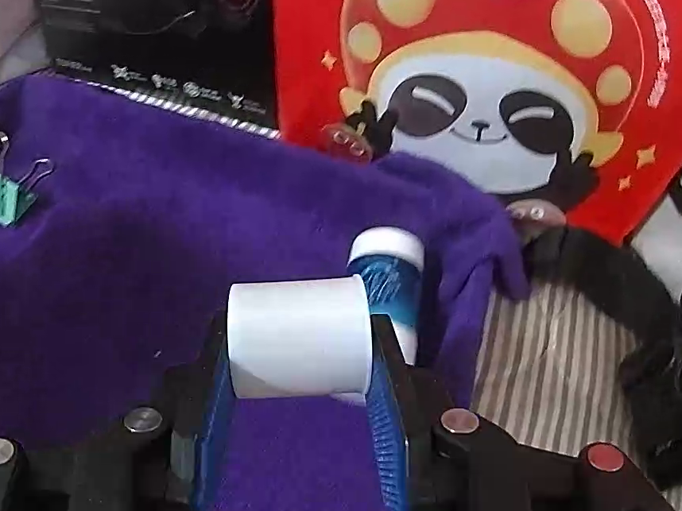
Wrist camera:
If this photo were rotated 180 degrees, which side of the teal binder clip at [5, 199] would the white cylinder at [301, 335] be on: left or right? Answer: left
If this were one lens of a stereo pair, which would show the smaller disparity between left and right images: the teal binder clip at [5, 199] or the white cylinder at [301, 335]? Answer: the teal binder clip
Would a person facing the camera see the teal binder clip at [5, 199] to the right of the white cylinder at [301, 335]? Answer: yes
